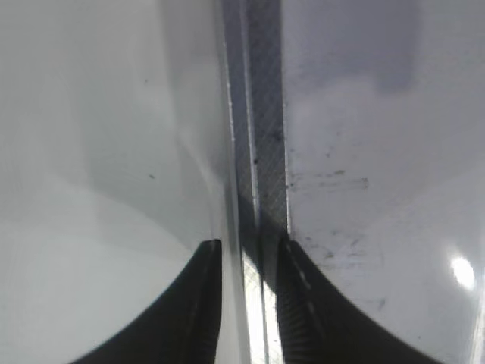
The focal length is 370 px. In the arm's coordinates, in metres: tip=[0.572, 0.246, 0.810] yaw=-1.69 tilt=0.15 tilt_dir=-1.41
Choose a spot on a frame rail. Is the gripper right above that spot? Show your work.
Frame rail: at (265, 151)
Spot straight below the gripper: (247, 258)
Gap right in the picture ≈ 0.006 m
Gap up in the picture ≈ 0.037 m
Picture right, in the arm's axes = (cos(yaw), sin(yaw)) = (cos(-1.69), sin(-1.69)) = (-0.119, -0.993)
Picture up, in the arm's axes = (-sin(yaw), cos(yaw)) = (0.993, -0.119)
Move = gap right * picture right + gap up * picture up = 0.006 * (-0.119, -0.993) + 0.037 * (0.993, -0.119) = (0.036, -0.010) m
Goal = tip + move = (0.572, 0.246) + (0.036, -0.010) = (0.608, 0.236) m
Length of the move = sqrt(0.036^2 + (-0.010)^2) = 0.037 m
Lined up (within 0.02 m)? 0.037 >= 0.02, so no
